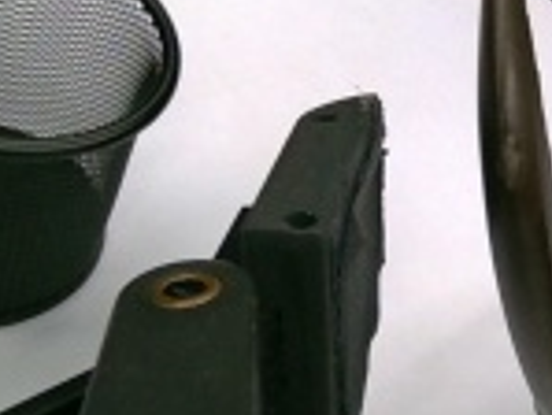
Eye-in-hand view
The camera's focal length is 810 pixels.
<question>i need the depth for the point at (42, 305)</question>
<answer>I'd estimate 0.298 metres.</answer>
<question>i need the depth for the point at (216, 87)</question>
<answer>I'd estimate 0.392 metres.</answer>
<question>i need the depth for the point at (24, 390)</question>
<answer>I'd estimate 0.285 metres.</answer>
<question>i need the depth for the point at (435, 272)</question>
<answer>I'd estimate 0.368 metres.</answer>
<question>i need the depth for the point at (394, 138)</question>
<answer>I'd estimate 0.411 metres.</answer>
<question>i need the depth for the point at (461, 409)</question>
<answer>I'd estimate 0.329 metres.</answer>
